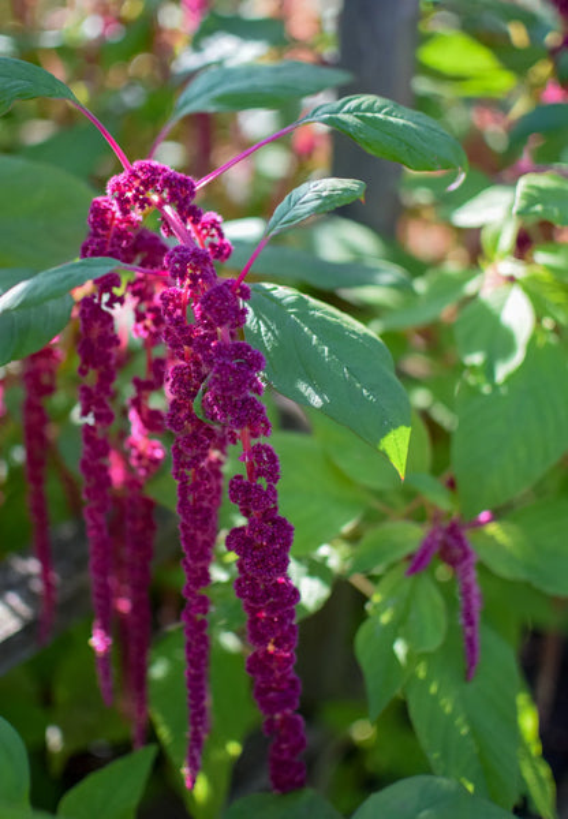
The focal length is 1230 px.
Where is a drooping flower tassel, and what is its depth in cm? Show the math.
Position in the image: (98, 459)
Edge pixels: (98, 283), (107, 700)
Span in pixels = sqrt((107 - 98)^2 + (700 - 283)^2) = 417 px
True span: about 20.2 cm
Depth = focal length * true span / span in pixels = 1230 * 20.2 / 417 = 59.6 cm
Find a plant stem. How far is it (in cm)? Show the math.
Position in the image: (245, 154)
Edge pixels: (195, 186), (302, 123)
Span in pixels = sqrt((302 - 195)^2 + (186 - 123)^2) = 124 px
True span: about 5.9 cm
Depth = focal length * true span / span in pixels = 1230 * 5.9 / 124 = 58.5 cm
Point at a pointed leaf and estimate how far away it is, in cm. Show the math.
Position in the image: (331, 366)
Edge pixels: (253, 292), (407, 438)
Span in pixels = sqrt((407 - 253)^2 + (438 - 292)^2) = 212 px
True span: about 9.2 cm
Depth = focal length * true span / span in pixels = 1230 * 9.2 / 212 = 53.4 cm
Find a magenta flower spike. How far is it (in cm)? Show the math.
Position in the image: (37, 467)
Edge pixels: (37, 352), (43, 642)
Span in pixels = sqrt((43 - 37)^2 + (642 - 352)^2) = 290 px
True span: about 15.8 cm
Depth = focal length * true span / span in pixels = 1230 * 15.8 / 290 = 67.0 cm
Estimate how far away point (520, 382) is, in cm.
70.9
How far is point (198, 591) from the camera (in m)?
0.579
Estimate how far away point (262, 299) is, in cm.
55.3
